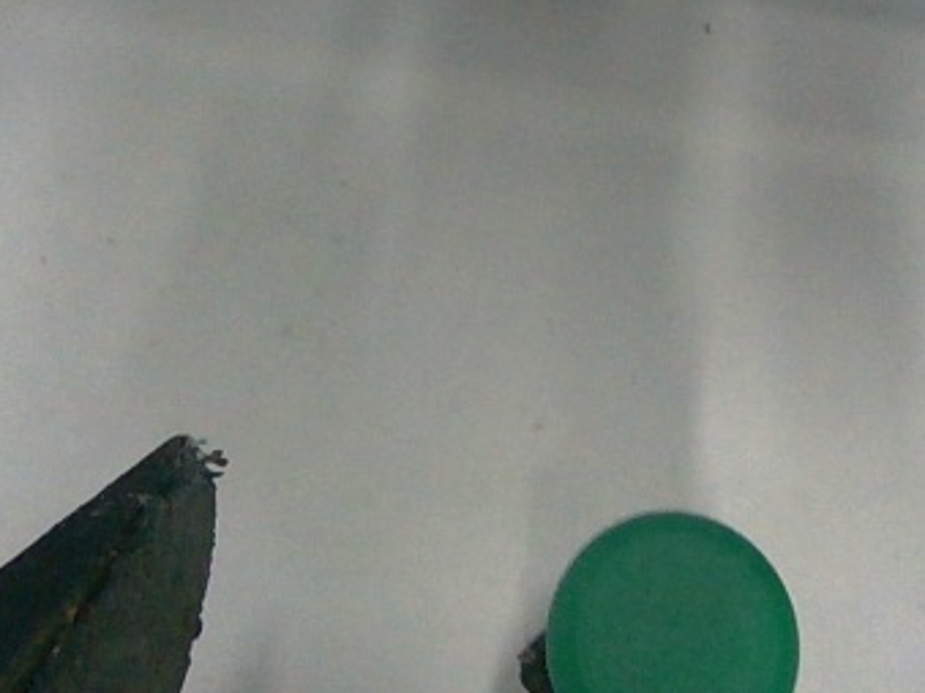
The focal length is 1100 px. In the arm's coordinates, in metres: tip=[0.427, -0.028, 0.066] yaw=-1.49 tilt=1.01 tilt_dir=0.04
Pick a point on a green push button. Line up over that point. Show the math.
Green push button: at (672, 642)
Going straight down, the gripper lands at: (594, 589)
Gap right in the image ~ 0.012 m
Gap up in the image ~ -0.007 m
Image right, in the arm's axes = (cos(yaw), sin(yaw)) = (cos(-1.49), sin(-1.49)) = (0.081, -0.997)
Image up, in the arm's axes = (-sin(yaw), cos(yaw)) = (0.997, 0.081)
Move = gap right * image right + gap up * image up = 0.012 * (0.081, -0.997) + (-0.007) * (0.997, 0.081) = (-0.006, -0.013) m
Goal = tip + move = (0.427, -0.028) + (-0.006, -0.013) = (0.421, -0.041) m
Distance to move = sqrt((-0.006)**2 + (-0.013)**2) = 0.014 m
Lined up before the move (within 0.02 m)? 0.014 < 0.02, so yes
